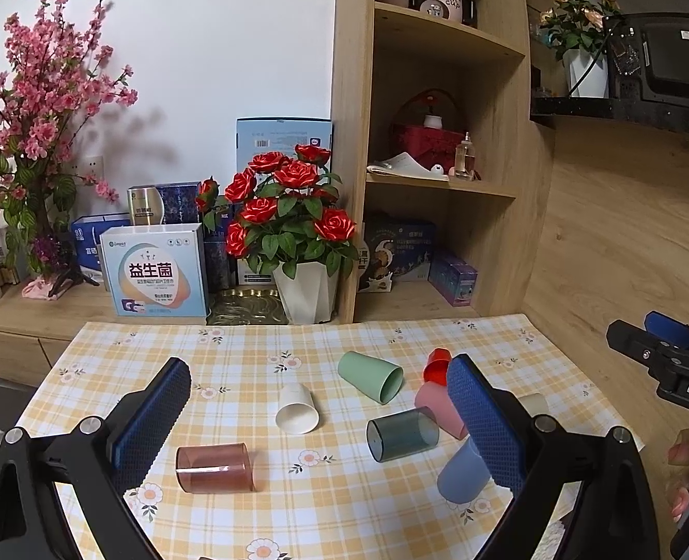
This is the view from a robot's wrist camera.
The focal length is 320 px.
The spot at pixel x=49, y=195 is at a depth of 678 millimetres.
The spot at pixel x=416, y=318 and the spot at pixel x=49, y=195 sit about 1233 millimetres from each other.
Along the camera's viewing axis, the spot at pixel x=314, y=236 is 616 millimetres out.
Depth-wise, the spot at pixel x=347, y=167 exceeds the spot at pixel x=104, y=402 by 266 millimetres.
From the look of it, the spot at pixel x=416, y=318 is 861 millimetres from the camera.
The depth at the spot at pixel x=304, y=469 is 393 millimetres.
From the look of it, the spot at pixel x=271, y=252 is 567 millimetres from the camera.
The estimated distance from the spot at pixel x=314, y=236 to the spot at pixel x=271, y=252 is 95 millimetres.
